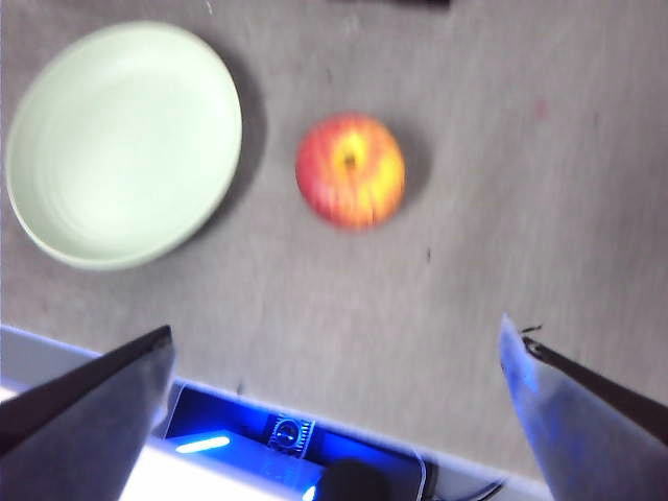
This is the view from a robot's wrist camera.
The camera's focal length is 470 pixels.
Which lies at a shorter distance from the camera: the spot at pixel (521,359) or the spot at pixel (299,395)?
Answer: spot at pixel (521,359)
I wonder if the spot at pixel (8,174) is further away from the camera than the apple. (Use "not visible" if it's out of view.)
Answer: yep
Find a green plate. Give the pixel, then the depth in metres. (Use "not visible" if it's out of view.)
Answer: (126,141), 0.390 metres
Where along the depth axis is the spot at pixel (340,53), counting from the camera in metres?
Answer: 0.374
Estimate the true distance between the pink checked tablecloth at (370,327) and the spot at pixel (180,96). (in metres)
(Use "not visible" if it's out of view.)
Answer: not visible
